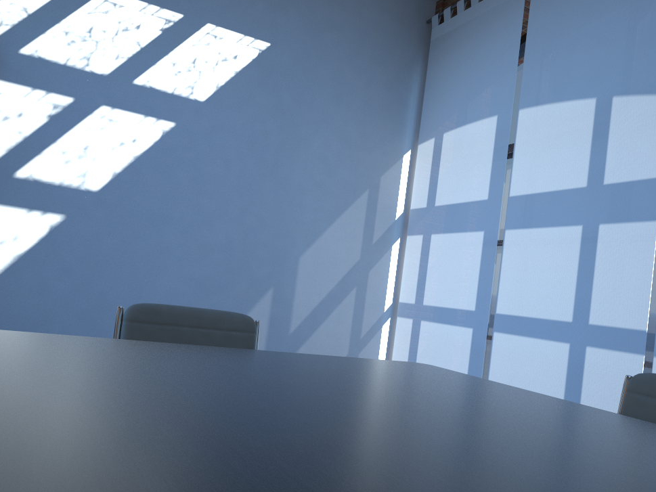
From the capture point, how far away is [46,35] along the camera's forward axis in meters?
4.35

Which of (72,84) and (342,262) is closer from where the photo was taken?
(72,84)

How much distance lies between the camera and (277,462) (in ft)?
2.48

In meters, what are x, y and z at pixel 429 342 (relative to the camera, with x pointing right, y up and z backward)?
(0.86, -0.81, -5.02)

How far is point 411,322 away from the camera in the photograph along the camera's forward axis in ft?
17.4

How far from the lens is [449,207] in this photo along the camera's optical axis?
508cm

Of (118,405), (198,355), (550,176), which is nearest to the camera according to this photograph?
(118,405)

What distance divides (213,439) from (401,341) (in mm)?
4675

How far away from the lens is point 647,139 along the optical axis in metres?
3.50

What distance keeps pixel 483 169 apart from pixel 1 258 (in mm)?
3603

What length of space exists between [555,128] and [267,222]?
2.35 meters

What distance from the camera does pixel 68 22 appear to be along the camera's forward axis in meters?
4.41

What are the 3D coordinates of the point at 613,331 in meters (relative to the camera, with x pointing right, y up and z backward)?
(1.67, -0.50, -3.48)

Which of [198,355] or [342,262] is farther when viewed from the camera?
[342,262]

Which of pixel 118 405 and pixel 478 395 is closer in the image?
pixel 118 405

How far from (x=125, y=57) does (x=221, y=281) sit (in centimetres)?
185

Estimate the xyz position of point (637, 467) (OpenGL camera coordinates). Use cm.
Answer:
(52, -37, -99)

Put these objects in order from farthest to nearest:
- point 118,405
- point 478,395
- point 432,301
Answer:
point 432,301 > point 478,395 > point 118,405

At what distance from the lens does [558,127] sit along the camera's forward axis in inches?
162

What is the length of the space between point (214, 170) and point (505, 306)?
98.2 inches

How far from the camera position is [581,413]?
1.55 m

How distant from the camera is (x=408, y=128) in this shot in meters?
5.73

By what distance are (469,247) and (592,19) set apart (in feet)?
5.90
